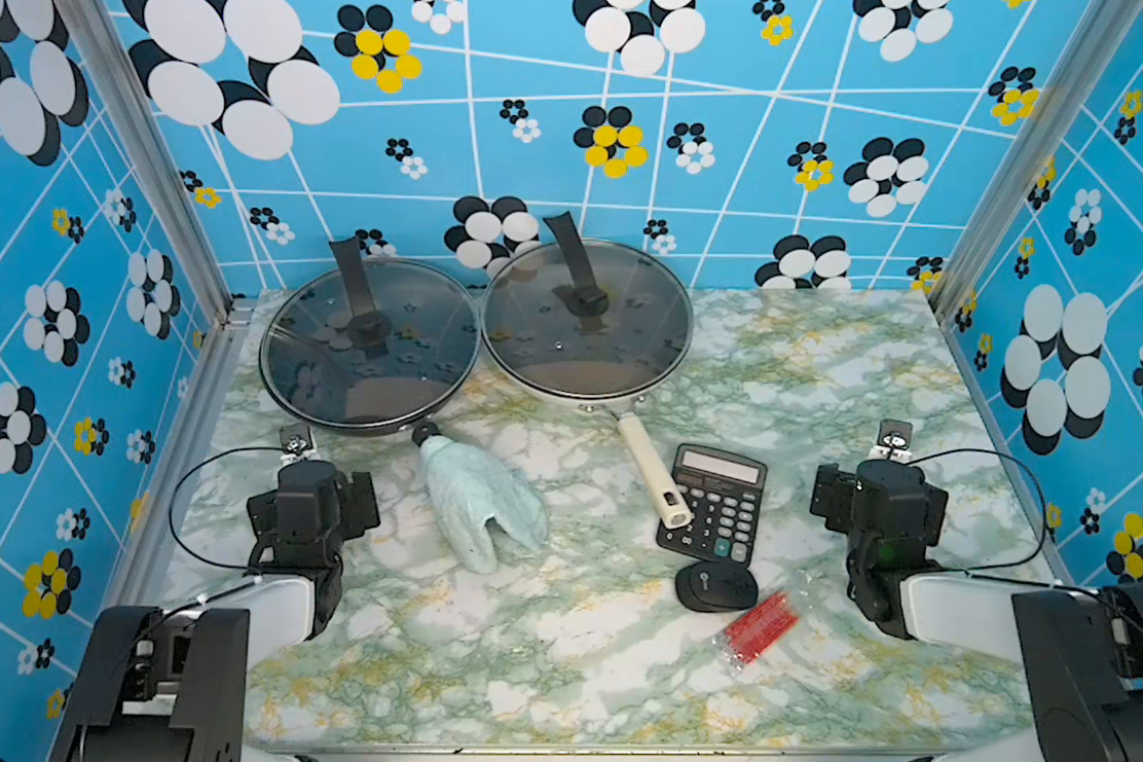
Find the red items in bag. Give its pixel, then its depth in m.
(752, 633), 0.878 m
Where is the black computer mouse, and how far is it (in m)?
(711, 585), 0.895 m
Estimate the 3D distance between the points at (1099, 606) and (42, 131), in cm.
107.3
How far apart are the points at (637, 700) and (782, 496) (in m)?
0.336
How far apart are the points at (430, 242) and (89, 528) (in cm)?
60.7
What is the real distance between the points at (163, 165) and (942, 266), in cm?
117.8
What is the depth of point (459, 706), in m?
0.839
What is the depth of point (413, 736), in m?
0.822
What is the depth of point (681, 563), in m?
0.944
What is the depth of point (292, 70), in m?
0.962
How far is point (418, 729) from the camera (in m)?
0.826
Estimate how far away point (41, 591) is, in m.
0.844
